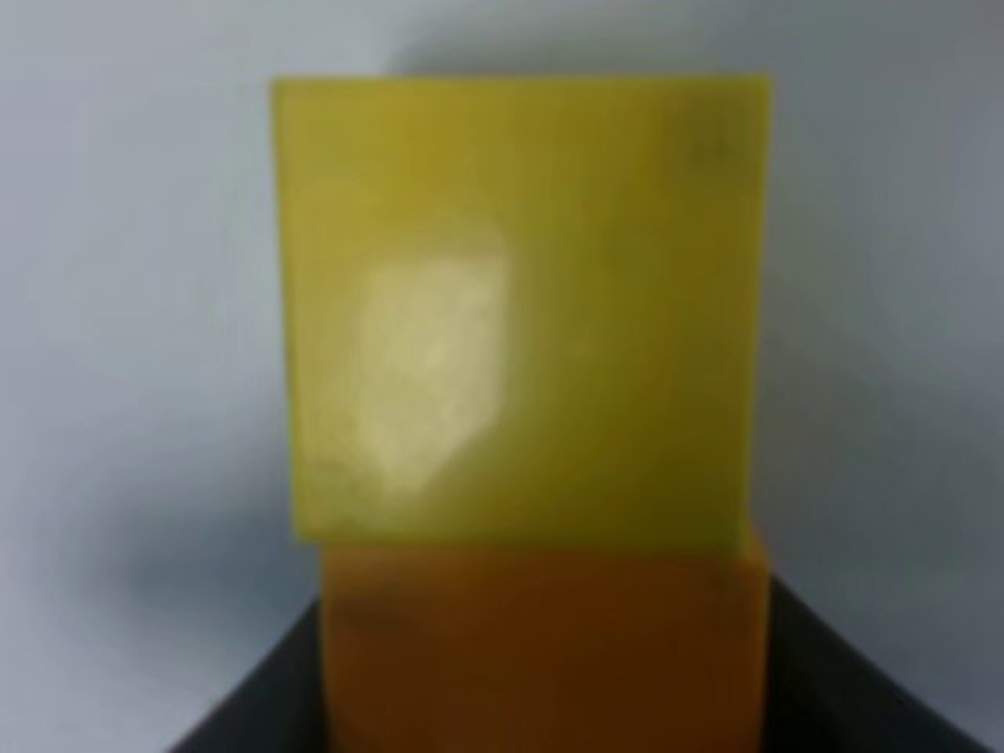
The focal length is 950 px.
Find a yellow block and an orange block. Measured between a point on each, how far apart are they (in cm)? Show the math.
Yellow block: at (518, 306), depth ≈ 9.1 cm
Orange block: at (542, 643), depth ≈ 10.0 cm
Offset across the image ≈ 3.5 cm
Depth offset = 10.0 − 9.1 = 0.9 cm
Distance = √(offset across the image² + depth offset²) = √(3.5² + 0.9²) = 3.6 cm
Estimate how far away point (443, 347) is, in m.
0.09
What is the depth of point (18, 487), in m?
0.13
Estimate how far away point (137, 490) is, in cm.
13.1
